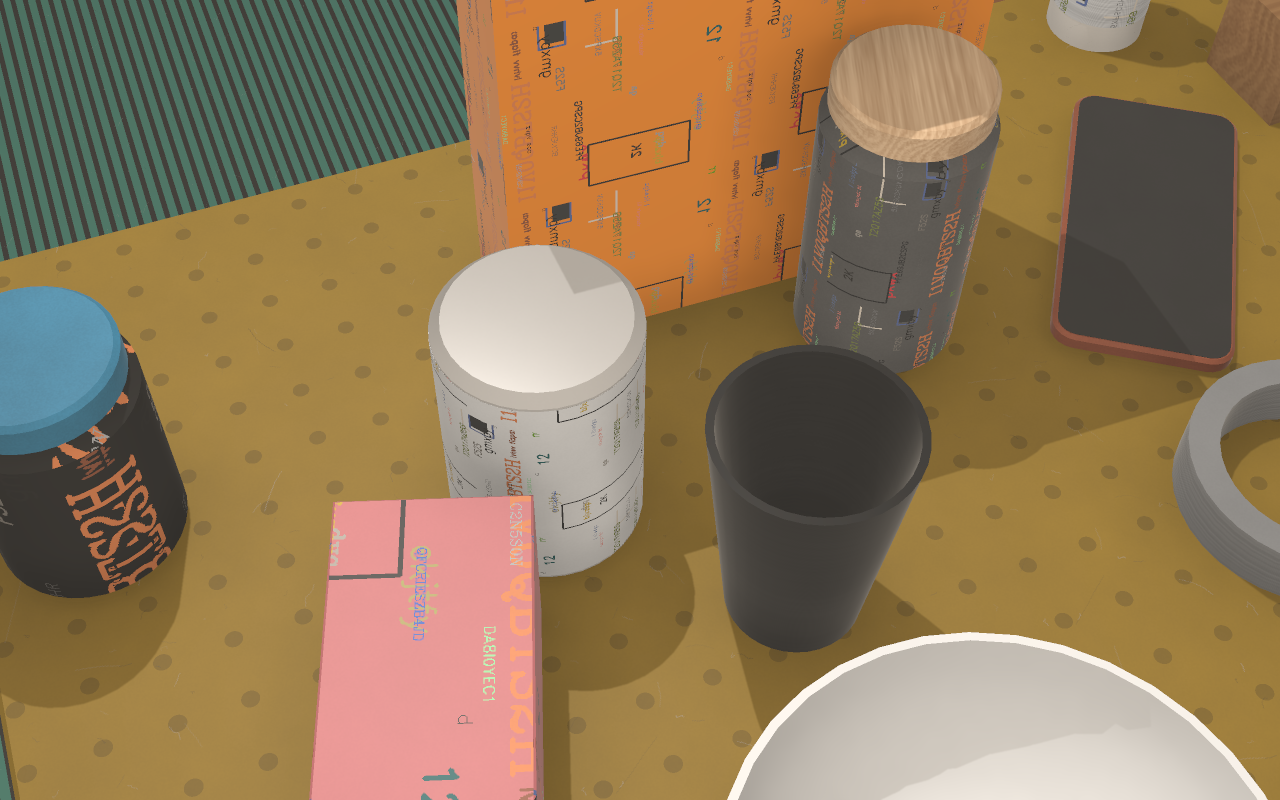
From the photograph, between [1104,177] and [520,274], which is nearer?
[520,274]

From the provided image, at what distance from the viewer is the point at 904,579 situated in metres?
0.619

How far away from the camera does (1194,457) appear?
0.626 metres

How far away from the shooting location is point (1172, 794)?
52.8cm

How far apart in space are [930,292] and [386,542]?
238 mm

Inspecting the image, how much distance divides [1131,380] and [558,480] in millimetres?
261

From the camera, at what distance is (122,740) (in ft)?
1.887

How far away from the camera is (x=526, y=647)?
1.685 ft

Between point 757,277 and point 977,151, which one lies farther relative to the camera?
point 757,277

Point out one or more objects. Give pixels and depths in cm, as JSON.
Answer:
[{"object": "cup", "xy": [811, 464], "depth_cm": 59.8}, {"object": "can", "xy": [545, 395], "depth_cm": 53.3}]

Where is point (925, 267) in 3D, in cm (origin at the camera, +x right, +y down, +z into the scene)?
(10.9, -5.0, 62.5)

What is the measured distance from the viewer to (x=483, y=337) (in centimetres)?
54.7

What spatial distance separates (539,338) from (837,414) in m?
0.110

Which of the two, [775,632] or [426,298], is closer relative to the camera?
[775,632]

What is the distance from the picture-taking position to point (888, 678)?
1.765ft

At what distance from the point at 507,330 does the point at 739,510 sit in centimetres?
9.9

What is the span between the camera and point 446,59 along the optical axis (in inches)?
82.37

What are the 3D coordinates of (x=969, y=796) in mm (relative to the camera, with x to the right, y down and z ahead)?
(111, 134, 554)
